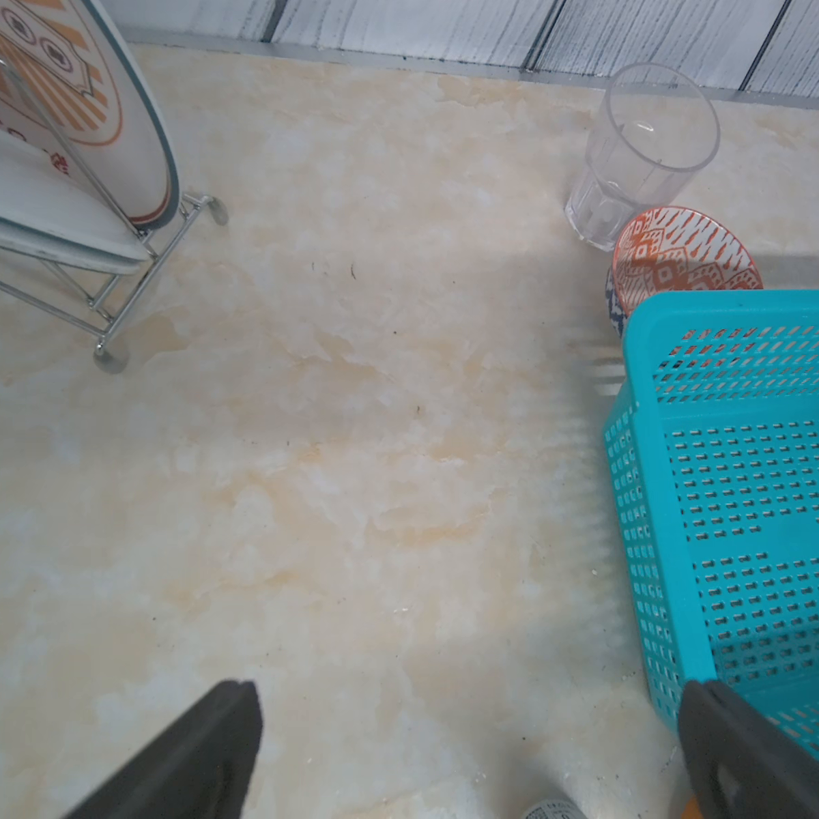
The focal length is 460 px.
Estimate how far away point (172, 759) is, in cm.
6.8
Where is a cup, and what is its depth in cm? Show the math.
Position in the image: (628, 163)
Edge pixels: (588, 140), (689, 179)
Size in the image = √((689 − 588)² + (179 − 140)²) = 108 px
Real size ≈ 7.0 cm
Distance from the camera = focal length × real size / size in the image = 460 × 7.0 / 108 = 29.8 cm
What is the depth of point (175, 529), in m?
0.27
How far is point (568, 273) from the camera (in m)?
0.36
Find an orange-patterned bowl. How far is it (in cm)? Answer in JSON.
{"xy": [679, 251], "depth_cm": 33.7}
